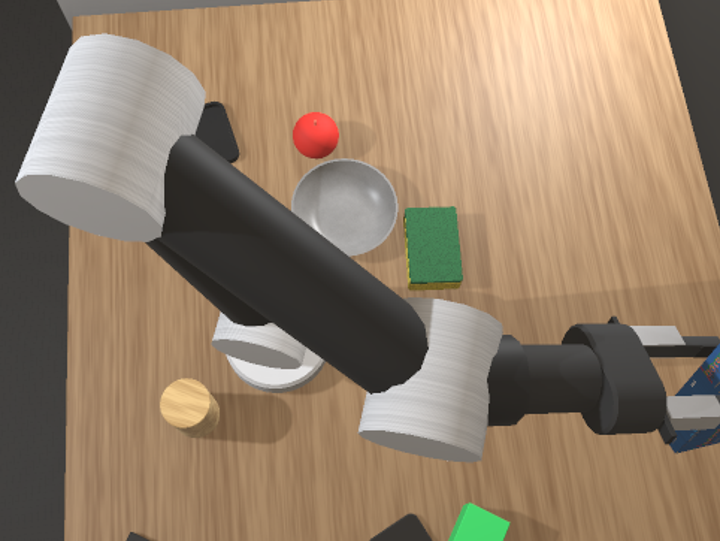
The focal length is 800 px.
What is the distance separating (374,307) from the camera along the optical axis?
0.607 m

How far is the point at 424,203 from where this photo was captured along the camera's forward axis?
43.43 inches

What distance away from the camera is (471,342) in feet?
2.068

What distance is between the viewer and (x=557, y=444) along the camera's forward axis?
996 millimetres

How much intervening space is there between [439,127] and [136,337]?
19.95 inches

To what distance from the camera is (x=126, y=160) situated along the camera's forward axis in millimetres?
527

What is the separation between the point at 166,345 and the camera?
1026 millimetres

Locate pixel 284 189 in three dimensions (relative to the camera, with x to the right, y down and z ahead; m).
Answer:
(-0.104, -0.112, 1.105)

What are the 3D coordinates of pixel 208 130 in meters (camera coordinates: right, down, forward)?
(-0.213, -0.196, 1.129)

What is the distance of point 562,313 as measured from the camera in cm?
105.5

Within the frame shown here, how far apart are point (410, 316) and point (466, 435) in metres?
0.101

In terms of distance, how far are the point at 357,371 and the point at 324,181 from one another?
520 mm

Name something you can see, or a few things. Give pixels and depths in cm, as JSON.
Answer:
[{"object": "cylinder", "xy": [190, 408], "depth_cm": 91.8}, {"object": "bowl", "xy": [347, 203], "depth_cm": 109.6}, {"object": "sponge", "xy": [432, 248], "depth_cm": 104.4}]

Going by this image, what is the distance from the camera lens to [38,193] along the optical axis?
550 mm
